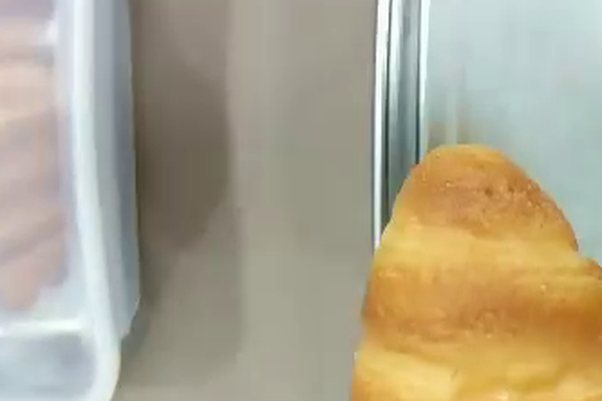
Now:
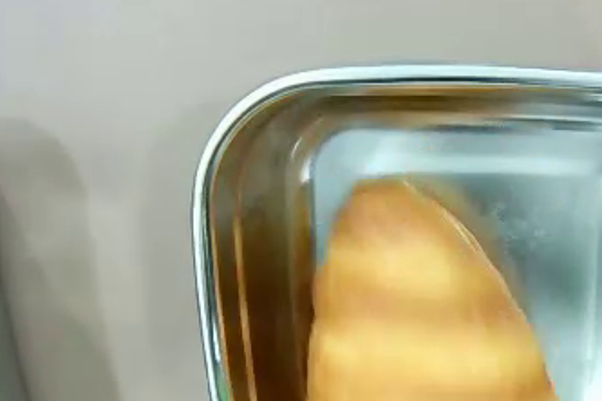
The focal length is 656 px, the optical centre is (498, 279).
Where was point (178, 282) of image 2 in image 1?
[313, 48]
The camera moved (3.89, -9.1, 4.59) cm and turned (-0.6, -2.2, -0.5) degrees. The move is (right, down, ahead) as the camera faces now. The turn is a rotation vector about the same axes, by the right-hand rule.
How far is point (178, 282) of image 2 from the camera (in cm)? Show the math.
In image 1: (313, 48)
Lens distortion: too large to triangulate
Depth by eye ≈ 18.6 cm
